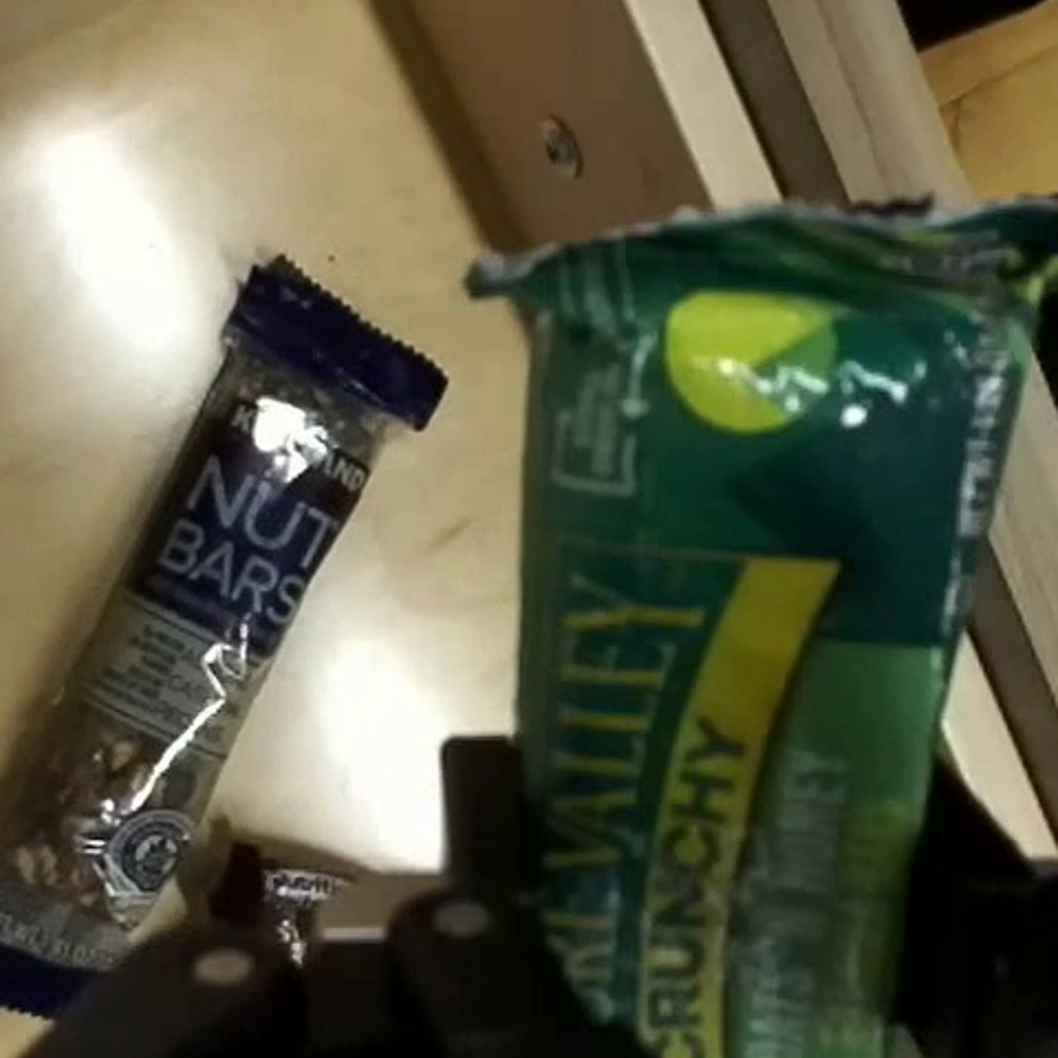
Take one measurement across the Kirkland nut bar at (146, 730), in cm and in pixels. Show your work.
Actual span: about 15.7 cm
Endpoints: (9, 1006), (354, 316)
Apparent span = sqrt((354 - 9)^2 + (1006 - 316)^2) = 771 px
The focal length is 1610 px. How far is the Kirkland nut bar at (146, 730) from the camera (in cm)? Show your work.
Depth = focal length * actual span / apparent span = 1610 * 15.7 / 771 = 32.8 cm
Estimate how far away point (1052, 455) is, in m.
0.266
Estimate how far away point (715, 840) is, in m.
0.146
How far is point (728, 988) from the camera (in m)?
0.151
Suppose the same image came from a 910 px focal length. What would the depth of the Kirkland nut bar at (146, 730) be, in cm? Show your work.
Depth = focal length * actual span / apparent span = 910 * 15.7 / 771 = 18.5 cm
